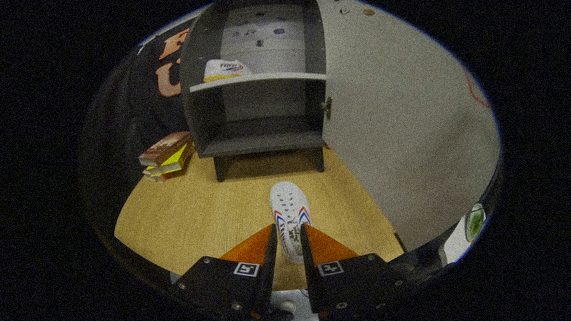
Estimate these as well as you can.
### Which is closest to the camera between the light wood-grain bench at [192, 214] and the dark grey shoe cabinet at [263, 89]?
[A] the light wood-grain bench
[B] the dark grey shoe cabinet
[A] the light wood-grain bench

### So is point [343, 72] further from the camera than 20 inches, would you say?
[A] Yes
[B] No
[B] No

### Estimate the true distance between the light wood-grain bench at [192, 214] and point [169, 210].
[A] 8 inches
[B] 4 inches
[B] 4 inches

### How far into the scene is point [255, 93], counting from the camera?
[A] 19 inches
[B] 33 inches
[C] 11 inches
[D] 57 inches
[A] 19 inches

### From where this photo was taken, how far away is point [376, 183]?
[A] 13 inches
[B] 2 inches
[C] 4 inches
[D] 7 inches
[D] 7 inches

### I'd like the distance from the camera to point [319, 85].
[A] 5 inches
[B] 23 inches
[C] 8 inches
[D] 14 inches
[D] 14 inches

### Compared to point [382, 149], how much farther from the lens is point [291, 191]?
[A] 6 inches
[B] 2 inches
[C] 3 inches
[A] 6 inches

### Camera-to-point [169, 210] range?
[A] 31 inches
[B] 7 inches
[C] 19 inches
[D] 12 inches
[D] 12 inches

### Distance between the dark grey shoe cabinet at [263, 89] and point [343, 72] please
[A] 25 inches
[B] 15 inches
[B] 15 inches

